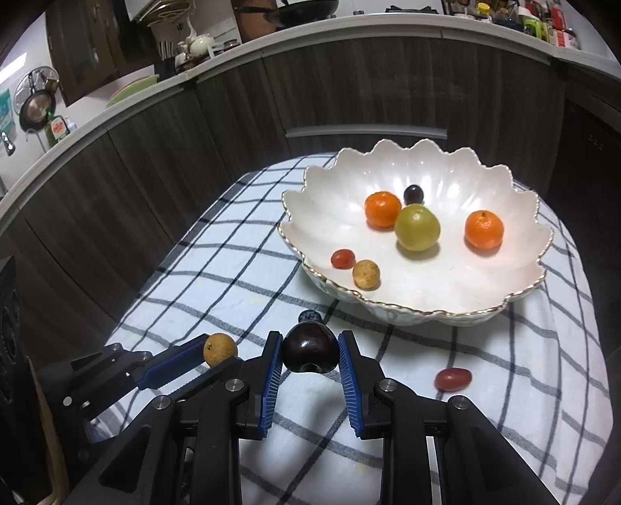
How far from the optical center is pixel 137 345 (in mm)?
235

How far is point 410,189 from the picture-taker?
0.291m

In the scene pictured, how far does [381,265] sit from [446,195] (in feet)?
0.491

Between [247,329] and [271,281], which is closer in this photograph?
[247,329]

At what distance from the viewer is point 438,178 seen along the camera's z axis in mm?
299

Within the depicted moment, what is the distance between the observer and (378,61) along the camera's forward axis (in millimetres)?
561

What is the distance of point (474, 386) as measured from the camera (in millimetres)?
142

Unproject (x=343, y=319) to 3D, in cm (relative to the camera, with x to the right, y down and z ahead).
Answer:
(3.0, 6.0, 21.7)

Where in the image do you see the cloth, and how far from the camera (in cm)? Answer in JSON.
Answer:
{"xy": [234, 275], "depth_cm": 28.6}

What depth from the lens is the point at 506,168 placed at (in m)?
0.221

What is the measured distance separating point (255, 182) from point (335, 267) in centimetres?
28.3

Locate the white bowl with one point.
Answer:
[424,312]

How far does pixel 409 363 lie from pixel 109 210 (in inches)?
35.99

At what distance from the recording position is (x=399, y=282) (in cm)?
22.4

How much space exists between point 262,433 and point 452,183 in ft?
1.116

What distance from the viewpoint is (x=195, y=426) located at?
0.058 meters

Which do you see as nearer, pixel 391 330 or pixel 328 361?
pixel 328 361

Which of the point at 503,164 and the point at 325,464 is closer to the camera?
the point at 325,464

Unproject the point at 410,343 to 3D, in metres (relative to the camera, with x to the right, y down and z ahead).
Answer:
(0.084, 0.075, 0.186)
